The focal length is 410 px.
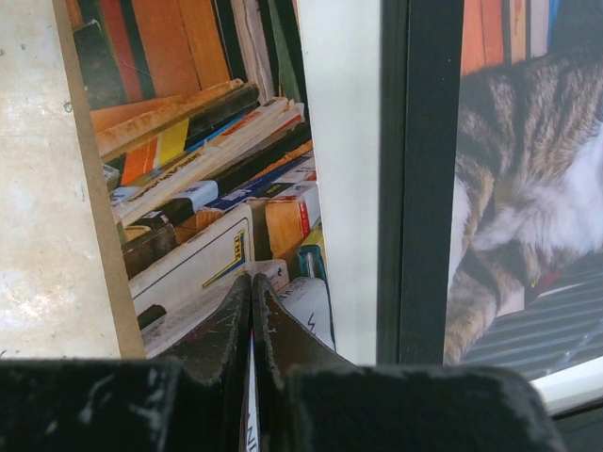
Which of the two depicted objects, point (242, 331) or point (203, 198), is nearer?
point (242, 331)

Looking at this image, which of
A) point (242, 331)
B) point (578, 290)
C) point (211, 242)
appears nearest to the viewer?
point (242, 331)

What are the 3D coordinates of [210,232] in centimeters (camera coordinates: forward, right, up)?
(14.3, -3.3, -0.2)

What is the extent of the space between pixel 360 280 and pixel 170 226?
0.258 ft

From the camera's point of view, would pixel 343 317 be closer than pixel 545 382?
Yes

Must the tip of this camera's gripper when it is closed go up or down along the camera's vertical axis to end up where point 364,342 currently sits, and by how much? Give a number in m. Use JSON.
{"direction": "down", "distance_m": 0.028}

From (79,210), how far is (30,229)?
16 mm

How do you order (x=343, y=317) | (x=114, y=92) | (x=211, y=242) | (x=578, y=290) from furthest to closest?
(x=578, y=290)
(x=343, y=317)
(x=211, y=242)
(x=114, y=92)

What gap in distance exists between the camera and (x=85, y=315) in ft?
0.440

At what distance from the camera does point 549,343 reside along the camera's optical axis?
0.704 ft

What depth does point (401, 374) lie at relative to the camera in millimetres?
34

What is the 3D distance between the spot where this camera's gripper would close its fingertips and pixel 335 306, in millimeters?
39

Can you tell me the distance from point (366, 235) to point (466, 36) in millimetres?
86

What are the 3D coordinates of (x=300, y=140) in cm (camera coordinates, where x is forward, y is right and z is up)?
(14.8, -0.1, 3.1)

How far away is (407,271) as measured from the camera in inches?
6.09

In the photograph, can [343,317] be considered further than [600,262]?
No

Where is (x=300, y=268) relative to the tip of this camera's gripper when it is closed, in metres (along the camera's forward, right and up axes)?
(0.011, 0.017, 0.005)

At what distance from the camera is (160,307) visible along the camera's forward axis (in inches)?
5.60

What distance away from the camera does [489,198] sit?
18.2 centimetres

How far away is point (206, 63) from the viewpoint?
131 millimetres

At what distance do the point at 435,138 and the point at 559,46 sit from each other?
81mm

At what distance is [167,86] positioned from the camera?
0.128 meters

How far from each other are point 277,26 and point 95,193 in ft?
0.269

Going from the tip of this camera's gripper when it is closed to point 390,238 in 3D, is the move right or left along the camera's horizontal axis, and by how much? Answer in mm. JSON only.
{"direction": "right", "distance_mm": 52}

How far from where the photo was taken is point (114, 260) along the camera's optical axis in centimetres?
13.4

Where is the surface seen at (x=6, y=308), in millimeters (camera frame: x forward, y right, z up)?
(125, -98, -27)
